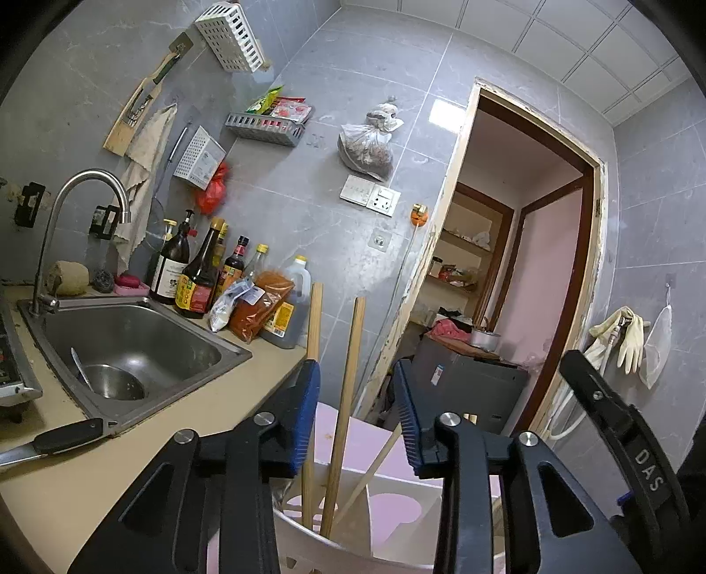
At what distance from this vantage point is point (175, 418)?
0.819 feet

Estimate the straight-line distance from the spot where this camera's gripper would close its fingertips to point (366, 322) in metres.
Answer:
0.666

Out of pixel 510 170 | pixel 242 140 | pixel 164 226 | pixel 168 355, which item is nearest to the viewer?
pixel 168 355

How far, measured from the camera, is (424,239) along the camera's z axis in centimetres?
78.7

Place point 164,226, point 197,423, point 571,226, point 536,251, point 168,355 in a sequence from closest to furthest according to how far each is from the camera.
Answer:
1. point 197,423
2. point 168,355
3. point 164,226
4. point 571,226
5. point 536,251

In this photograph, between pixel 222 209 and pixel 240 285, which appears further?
pixel 222 209

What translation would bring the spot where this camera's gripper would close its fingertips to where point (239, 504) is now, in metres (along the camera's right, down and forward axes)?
(-0.027, 0.013, -0.085)

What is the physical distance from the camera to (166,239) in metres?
0.629

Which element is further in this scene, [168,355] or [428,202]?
[428,202]

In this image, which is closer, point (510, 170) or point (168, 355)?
point (168, 355)

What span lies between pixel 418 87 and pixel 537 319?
4.381 feet

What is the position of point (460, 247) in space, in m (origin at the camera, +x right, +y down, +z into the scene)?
(0.879, -0.419, 2.107)

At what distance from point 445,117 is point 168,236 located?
983 mm

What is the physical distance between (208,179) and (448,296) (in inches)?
74.87

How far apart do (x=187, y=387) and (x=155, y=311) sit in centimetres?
33.7

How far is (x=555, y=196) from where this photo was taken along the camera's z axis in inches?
53.41

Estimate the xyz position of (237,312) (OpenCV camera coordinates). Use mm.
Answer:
(-299, 38, 647)

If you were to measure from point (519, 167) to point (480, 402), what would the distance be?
1739 mm

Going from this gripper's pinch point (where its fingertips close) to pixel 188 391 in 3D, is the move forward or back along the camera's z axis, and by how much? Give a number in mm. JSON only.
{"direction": "forward", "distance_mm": 188}

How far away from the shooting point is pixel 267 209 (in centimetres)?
79.0

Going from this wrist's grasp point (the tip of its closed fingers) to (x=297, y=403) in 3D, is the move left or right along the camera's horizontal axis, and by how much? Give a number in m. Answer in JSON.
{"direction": "left", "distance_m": 0.020}

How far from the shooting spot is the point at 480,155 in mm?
1776

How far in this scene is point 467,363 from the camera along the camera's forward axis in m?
1.139

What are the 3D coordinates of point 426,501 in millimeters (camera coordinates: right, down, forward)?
(49, 140, 143)

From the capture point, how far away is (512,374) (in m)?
1.161

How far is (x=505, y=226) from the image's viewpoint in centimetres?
194.8

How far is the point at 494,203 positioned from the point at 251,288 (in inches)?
81.50
